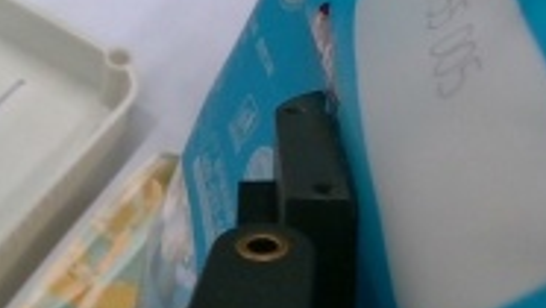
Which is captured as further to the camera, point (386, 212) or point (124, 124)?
point (124, 124)

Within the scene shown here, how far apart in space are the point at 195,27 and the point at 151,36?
0.034 m

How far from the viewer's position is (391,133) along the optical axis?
0.090 m

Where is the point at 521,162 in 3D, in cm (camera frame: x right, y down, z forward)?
(2.8, 0.1, 7.2)

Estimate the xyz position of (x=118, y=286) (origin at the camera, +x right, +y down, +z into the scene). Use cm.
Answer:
(-6.9, 5.9, 28.7)

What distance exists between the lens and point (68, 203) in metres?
0.345

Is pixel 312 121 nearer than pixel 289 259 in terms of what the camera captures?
No

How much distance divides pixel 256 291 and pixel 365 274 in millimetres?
24

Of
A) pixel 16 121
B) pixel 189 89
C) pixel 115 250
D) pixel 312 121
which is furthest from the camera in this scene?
pixel 189 89

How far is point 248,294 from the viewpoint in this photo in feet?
0.217

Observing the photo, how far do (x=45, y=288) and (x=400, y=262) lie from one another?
0.236m

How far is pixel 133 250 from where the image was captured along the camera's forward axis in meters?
0.299

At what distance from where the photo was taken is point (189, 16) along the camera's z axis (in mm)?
457

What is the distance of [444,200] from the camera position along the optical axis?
78 millimetres

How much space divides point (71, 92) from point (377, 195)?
330 millimetres

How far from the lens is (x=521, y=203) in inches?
2.78

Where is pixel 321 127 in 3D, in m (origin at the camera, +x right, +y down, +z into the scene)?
(0.008, -0.004, 0.102)

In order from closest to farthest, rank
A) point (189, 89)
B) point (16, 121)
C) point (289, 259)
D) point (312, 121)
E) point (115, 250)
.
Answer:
point (289, 259) → point (312, 121) → point (115, 250) → point (16, 121) → point (189, 89)

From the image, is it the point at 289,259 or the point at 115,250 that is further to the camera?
the point at 115,250

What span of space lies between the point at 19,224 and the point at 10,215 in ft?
0.146

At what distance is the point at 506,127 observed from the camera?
0.248 feet

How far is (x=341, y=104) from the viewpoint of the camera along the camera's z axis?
0.105 meters
